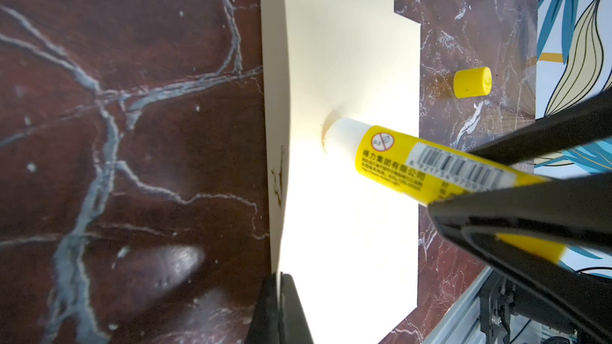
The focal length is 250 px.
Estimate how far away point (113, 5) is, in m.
0.083
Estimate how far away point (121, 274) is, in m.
0.086
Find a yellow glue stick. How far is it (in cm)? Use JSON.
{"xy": [432, 172], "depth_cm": 9.8}
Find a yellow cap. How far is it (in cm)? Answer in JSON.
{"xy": [472, 81], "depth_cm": 24.1}
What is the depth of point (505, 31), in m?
0.360
